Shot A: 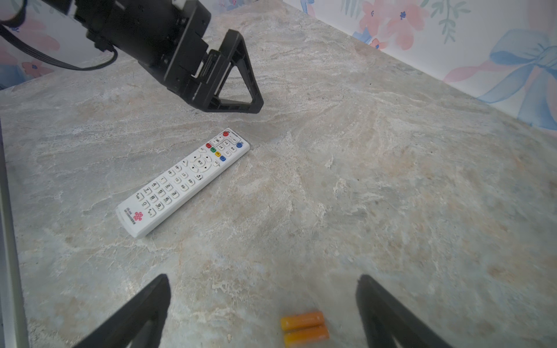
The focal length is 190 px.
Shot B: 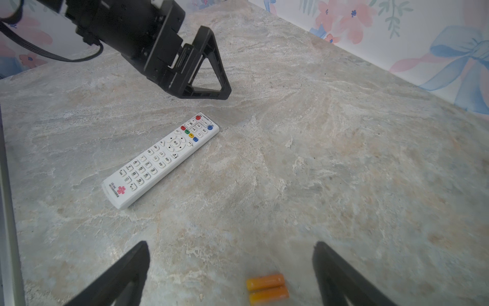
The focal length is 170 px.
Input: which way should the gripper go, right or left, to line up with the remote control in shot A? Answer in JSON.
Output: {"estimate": "left"}
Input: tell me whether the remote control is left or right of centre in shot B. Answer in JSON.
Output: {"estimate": "left"}
